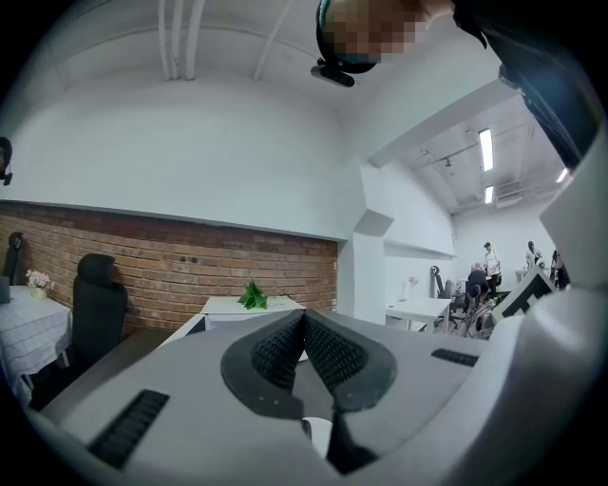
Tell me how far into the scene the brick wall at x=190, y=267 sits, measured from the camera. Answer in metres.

0.721 m

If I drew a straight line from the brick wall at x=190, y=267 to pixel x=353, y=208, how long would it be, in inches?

48.2 in

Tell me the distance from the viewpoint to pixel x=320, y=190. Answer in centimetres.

111.2 cm

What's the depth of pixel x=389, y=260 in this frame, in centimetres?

165.5 cm

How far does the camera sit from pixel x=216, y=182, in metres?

0.746 m

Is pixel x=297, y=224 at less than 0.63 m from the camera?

No

